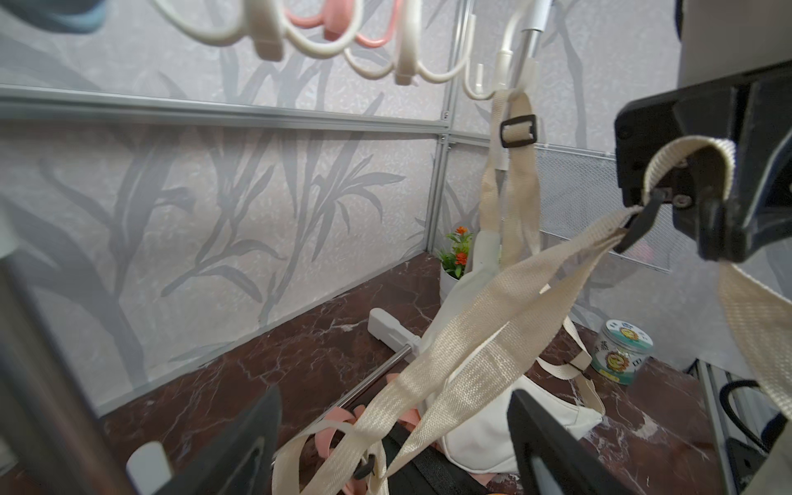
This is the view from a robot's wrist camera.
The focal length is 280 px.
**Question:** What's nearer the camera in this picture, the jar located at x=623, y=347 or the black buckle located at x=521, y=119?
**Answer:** The black buckle is closest.

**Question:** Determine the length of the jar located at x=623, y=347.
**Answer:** around 11.1cm

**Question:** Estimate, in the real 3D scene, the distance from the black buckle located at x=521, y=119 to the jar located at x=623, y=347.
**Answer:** That's roughly 49.0cm.

